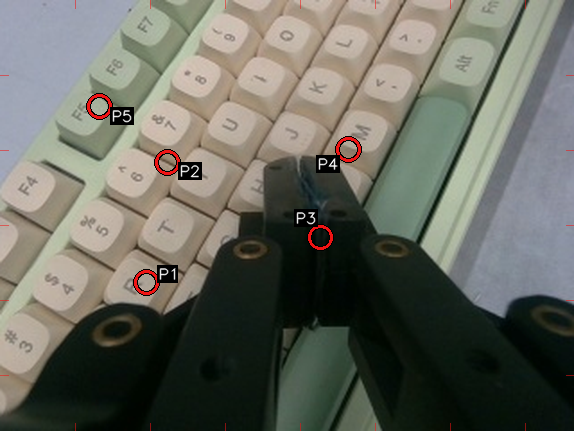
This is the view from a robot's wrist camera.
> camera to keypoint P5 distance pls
Approximately 124 mm.
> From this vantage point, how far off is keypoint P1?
Approximately 110 mm.
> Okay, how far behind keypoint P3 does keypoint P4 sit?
Approximately 32 mm.
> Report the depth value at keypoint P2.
Approximately 123 mm.
